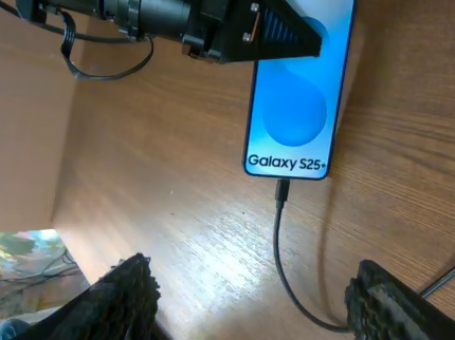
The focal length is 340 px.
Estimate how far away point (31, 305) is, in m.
2.187
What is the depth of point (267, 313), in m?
0.335
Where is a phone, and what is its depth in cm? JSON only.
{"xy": [296, 81], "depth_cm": 26.5}
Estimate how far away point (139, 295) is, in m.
0.086
